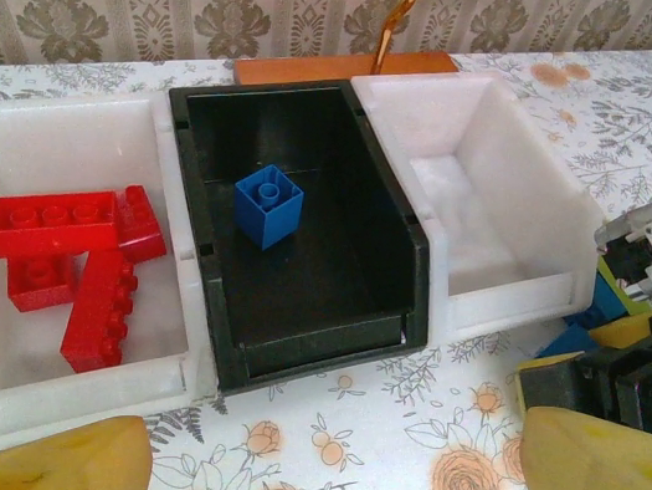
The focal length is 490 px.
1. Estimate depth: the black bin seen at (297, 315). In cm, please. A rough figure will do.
31 cm
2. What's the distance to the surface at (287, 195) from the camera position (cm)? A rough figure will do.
32 cm
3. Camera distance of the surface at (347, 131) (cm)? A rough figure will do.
32 cm
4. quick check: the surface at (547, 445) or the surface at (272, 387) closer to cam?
the surface at (547, 445)
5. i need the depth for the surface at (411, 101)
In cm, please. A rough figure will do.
35 cm
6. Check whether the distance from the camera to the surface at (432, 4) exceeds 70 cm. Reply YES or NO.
NO
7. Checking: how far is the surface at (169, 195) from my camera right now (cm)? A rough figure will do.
25 cm
